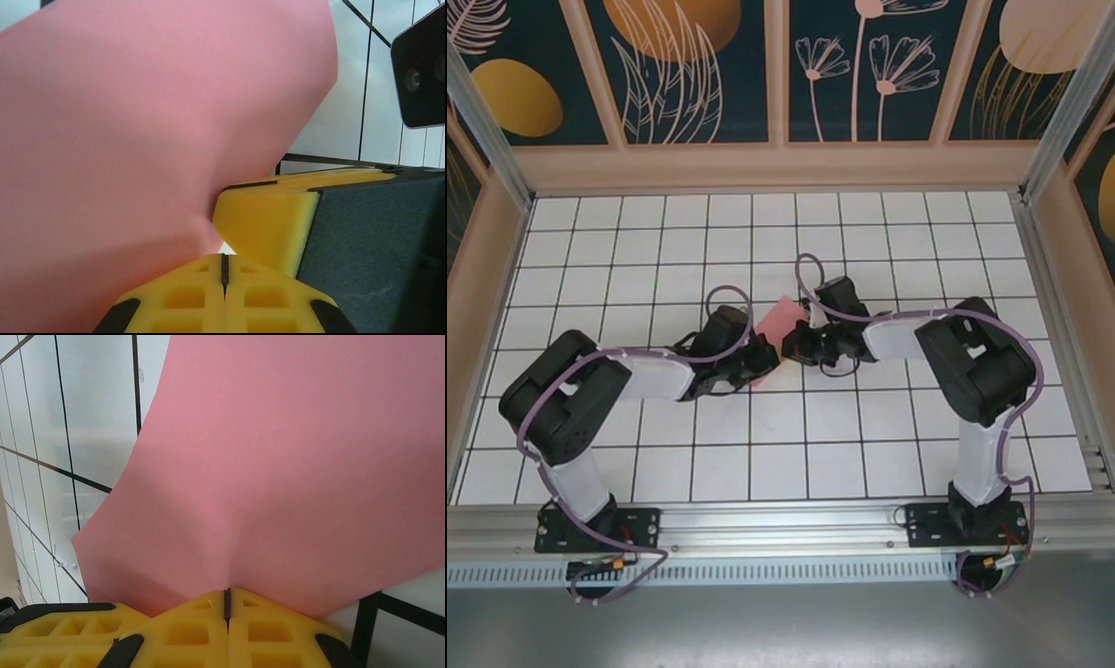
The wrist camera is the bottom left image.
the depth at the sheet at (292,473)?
Approx. 0.070 m.
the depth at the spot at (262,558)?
Approx. 0.082 m.
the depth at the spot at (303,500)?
Approx. 0.069 m.
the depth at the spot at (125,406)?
Approx. 0.125 m.
